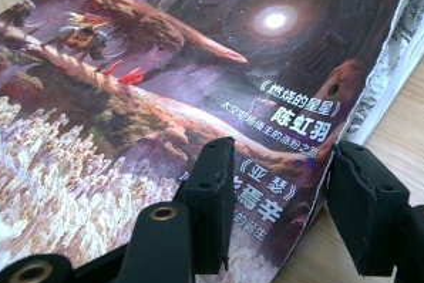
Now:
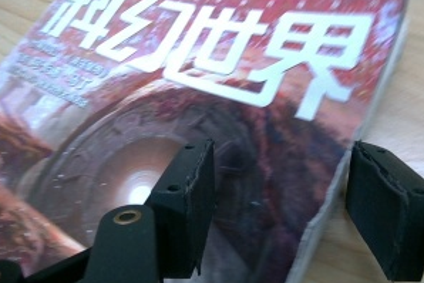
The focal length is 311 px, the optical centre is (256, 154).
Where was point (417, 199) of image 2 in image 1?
on the gripper
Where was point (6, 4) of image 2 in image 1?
out of view
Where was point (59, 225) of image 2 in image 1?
out of view
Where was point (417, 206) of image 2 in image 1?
on the gripper
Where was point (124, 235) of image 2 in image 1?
on the gripper
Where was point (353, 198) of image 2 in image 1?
on the gripper
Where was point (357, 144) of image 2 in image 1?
on the gripper
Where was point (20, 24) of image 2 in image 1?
out of view
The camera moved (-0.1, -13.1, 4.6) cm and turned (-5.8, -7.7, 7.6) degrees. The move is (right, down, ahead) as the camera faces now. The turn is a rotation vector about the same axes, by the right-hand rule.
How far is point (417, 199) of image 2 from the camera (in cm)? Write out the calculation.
Same point in image 1: it moves with the camera, so can't triangulate
Depth by eye ≈ 6.5 cm
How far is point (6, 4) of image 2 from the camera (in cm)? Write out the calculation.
Same point in image 1: out of view, so can't triangulate
Depth by eye ≈ 19.0 cm
